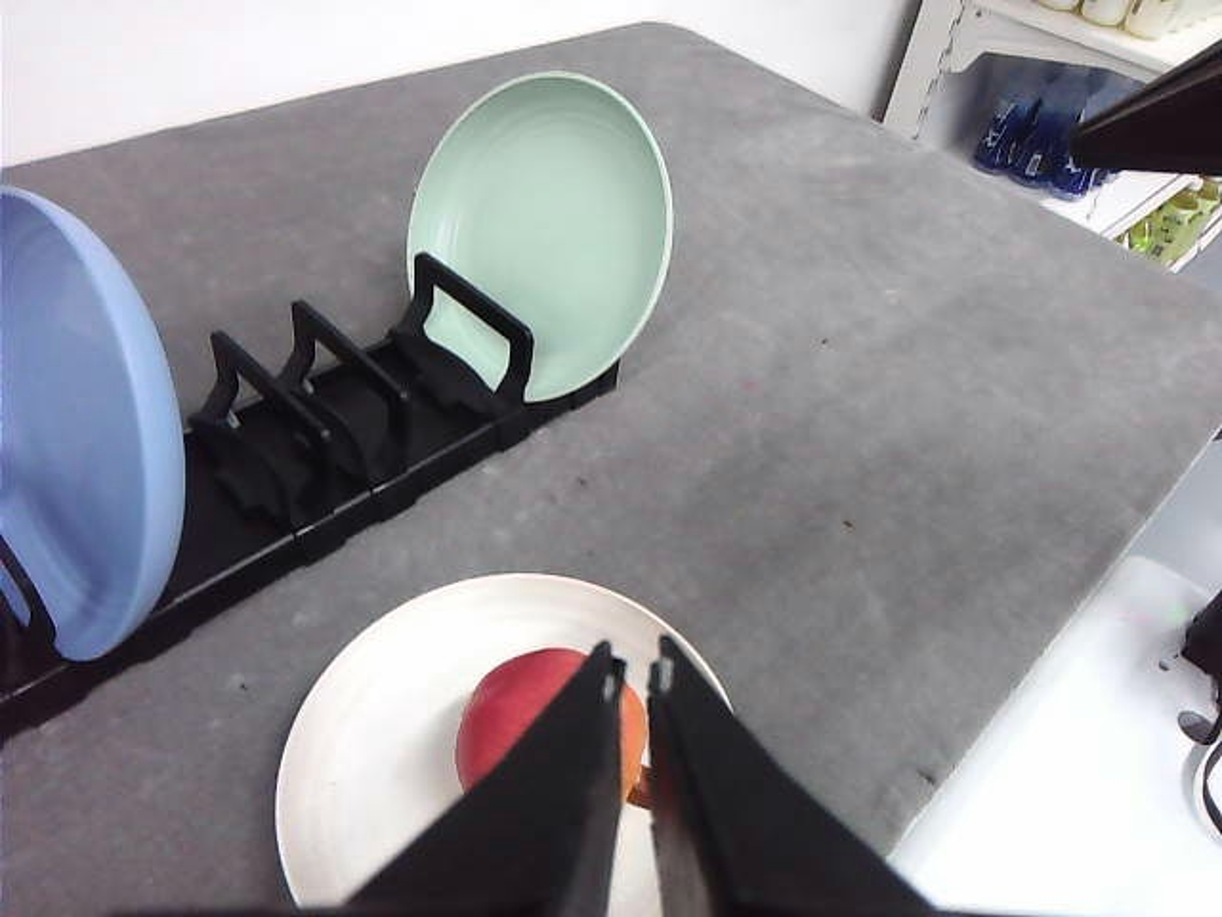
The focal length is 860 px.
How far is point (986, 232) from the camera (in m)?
0.833
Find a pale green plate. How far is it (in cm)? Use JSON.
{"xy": [552, 218], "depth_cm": 56.7}
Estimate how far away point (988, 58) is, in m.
1.639
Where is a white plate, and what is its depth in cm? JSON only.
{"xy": [384, 738], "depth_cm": 40.0}
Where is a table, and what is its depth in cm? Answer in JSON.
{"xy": [898, 421], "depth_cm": 62.0}
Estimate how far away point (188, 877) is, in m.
0.356
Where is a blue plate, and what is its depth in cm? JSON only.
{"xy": [79, 488], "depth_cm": 40.9}
